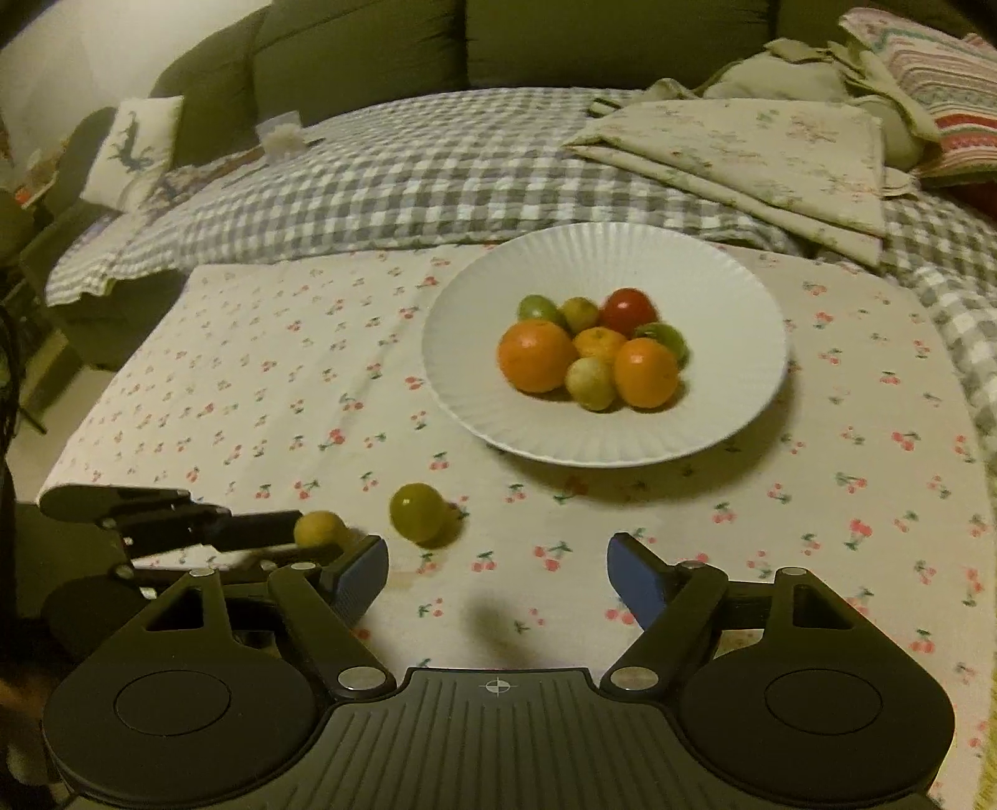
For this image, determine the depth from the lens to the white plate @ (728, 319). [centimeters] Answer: 24.9 cm
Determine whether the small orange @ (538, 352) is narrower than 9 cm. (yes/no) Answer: yes
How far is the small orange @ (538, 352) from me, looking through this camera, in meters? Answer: 0.235 m
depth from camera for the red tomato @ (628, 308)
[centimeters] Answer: 25.7 cm
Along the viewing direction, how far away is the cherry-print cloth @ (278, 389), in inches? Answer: 12.7 in
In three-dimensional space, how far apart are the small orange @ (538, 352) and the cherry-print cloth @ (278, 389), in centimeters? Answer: 20.7 cm
